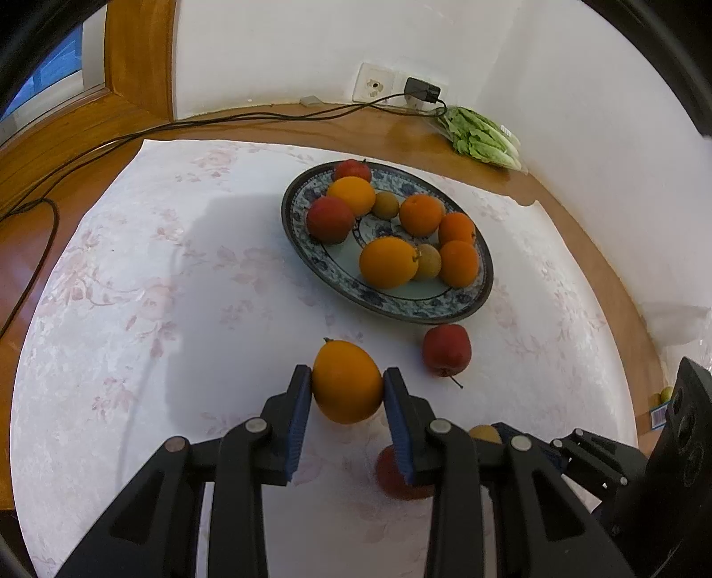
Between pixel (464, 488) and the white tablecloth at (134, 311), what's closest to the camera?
pixel (464, 488)

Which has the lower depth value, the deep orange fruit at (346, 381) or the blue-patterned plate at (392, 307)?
deep orange fruit

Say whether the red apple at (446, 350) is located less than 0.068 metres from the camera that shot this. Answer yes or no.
No

